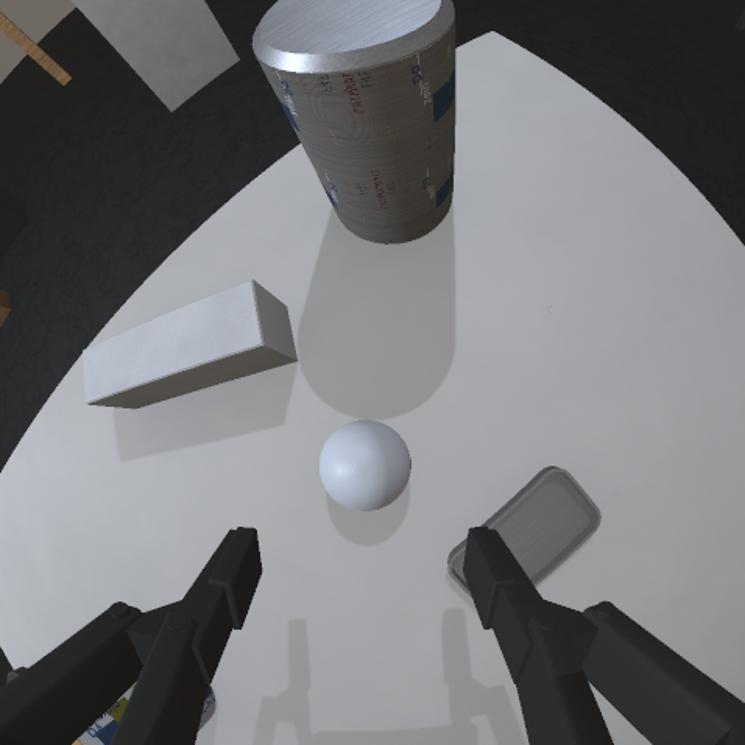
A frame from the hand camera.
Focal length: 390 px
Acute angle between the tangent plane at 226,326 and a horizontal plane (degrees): 0 deg
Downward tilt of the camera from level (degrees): 78 deg
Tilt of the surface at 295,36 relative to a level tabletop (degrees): 0 deg
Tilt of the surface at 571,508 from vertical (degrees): 90 deg
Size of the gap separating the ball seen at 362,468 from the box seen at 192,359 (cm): 4.3 cm
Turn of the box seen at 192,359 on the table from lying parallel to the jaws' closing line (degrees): 13 deg
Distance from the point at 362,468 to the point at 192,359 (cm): 8.7 cm
